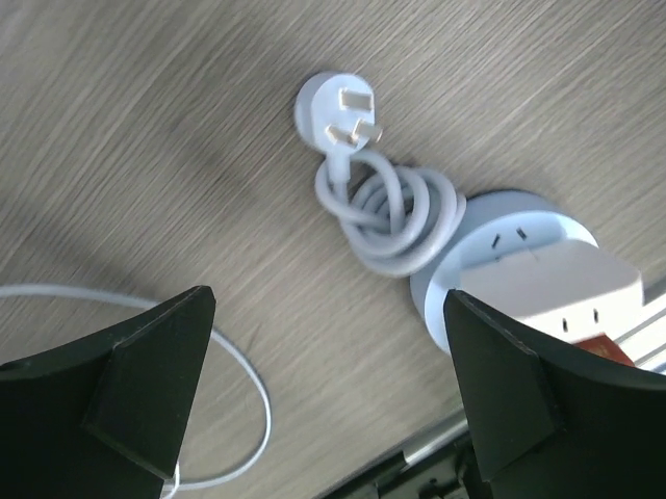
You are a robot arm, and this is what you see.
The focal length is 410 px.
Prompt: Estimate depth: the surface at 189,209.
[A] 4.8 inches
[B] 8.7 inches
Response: B

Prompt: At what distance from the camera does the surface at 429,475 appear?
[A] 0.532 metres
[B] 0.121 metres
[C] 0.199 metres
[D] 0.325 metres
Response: D

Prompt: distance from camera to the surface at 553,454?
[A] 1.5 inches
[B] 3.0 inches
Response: B

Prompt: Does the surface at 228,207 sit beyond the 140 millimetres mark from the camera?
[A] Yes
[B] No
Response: A

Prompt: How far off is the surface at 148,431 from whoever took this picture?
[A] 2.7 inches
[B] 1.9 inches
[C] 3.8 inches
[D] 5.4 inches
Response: C

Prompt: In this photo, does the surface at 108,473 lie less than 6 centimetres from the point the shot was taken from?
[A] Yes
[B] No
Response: B

